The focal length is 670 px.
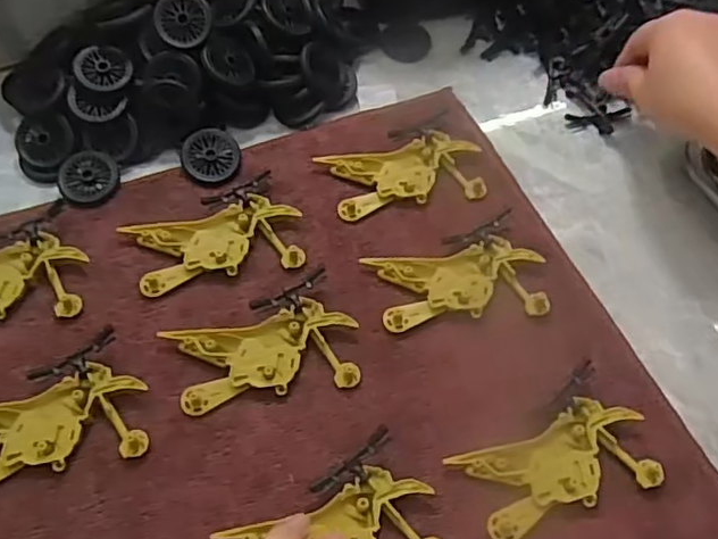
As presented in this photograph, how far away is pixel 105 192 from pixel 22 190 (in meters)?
0.058

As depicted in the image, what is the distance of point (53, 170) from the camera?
430 mm

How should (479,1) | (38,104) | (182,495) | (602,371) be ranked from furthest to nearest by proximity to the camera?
1. (479,1)
2. (38,104)
3. (602,371)
4. (182,495)

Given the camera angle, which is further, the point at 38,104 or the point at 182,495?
the point at 38,104

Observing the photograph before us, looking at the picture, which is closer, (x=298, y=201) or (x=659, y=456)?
(x=659, y=456)

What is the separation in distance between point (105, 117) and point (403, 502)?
0.303m

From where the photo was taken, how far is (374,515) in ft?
1.104

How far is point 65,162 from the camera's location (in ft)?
1.418

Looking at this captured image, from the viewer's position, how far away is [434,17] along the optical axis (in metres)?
0.538

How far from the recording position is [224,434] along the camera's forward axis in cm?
35.9

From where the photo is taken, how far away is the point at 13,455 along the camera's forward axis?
336 millimetres

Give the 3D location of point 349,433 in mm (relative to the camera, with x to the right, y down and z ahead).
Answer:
(-5, 89, 364)

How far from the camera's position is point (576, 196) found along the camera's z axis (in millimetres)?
459

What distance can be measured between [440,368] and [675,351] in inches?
5.66

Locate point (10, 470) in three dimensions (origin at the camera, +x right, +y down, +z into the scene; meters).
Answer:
(-0.175, 0.101, 0.333)

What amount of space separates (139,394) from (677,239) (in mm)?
351

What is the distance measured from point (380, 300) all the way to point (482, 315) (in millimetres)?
61

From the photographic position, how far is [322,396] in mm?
372

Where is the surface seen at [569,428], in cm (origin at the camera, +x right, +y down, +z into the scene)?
(11.4, 8.5, 36.6)

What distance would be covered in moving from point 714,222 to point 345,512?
0.306 m

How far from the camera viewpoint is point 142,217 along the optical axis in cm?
42.2

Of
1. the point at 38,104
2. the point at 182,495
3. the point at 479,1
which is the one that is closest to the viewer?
the point at 182,495

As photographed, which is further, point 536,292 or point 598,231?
point 598,231
